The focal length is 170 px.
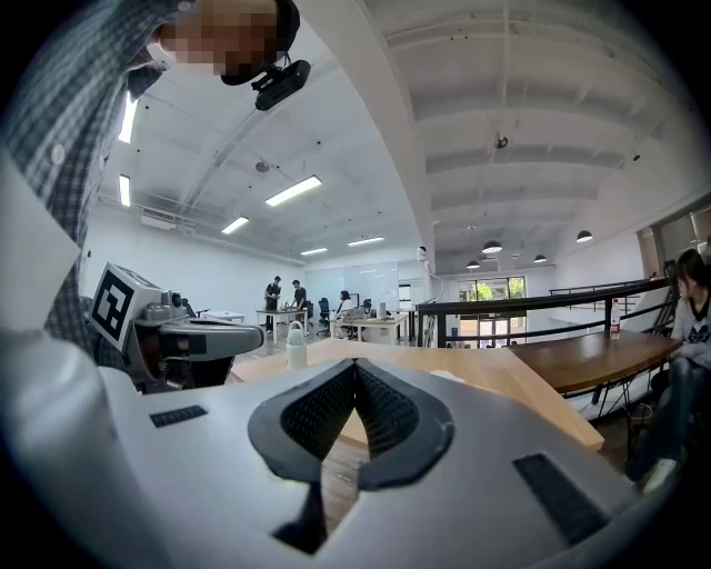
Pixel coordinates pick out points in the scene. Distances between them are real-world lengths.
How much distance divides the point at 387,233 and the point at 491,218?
347.0cm

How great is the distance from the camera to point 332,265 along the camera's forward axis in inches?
244.24

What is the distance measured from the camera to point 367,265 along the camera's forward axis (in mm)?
5923

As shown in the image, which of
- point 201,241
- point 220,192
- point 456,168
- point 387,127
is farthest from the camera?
point 201,241

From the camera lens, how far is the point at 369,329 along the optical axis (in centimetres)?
530.1

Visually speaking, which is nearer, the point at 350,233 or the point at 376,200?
the point at 376,200

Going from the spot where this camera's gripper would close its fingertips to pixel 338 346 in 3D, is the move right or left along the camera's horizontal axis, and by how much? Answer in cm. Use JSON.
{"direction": "left", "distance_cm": 11.5}

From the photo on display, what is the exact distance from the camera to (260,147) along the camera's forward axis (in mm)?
2192

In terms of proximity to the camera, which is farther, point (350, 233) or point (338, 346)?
point (350, 233)

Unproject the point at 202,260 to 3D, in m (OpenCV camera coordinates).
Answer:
(-4.694, -0.604, 4.074)

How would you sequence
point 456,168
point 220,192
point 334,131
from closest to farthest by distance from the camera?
point 334,131 < point 456,168 < point 220,192

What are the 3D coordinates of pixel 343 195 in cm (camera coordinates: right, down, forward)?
(-32.0, -212.1, 391.9)

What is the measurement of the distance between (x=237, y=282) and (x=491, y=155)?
748.7 centimetres

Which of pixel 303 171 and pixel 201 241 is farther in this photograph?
pixel 201 241

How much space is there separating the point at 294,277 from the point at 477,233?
7087 mm

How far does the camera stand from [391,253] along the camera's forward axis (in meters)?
5.809

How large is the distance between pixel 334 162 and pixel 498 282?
20.733 feet

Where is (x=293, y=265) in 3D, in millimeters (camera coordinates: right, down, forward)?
(-2604, -637, 6728)

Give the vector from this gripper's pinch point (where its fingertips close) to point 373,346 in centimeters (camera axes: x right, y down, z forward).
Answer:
(11.9, 37.9, 95.4)

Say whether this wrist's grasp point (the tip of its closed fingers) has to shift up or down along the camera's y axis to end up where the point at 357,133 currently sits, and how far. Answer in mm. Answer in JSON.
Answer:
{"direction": "up", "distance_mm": 2366}

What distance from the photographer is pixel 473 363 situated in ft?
2.067

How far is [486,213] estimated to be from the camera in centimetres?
398.4

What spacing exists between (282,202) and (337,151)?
224.5cm

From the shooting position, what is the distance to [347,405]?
94 mm

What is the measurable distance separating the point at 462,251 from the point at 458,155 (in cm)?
424.5

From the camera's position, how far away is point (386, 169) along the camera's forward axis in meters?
3.013

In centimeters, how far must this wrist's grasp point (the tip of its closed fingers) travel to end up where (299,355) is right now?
59.5
